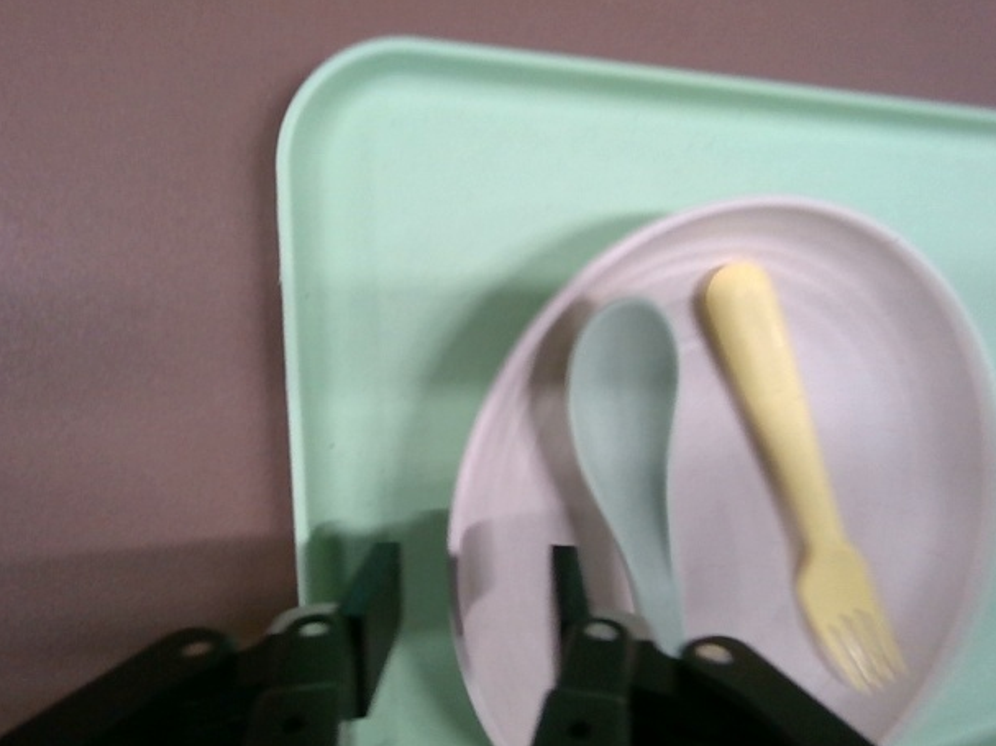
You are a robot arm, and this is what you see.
Using the gripper's own axes, the move from the fingertips to the plate near <936, 409> is 0.165 m right, 0.040 m up and 0.071 m forward.
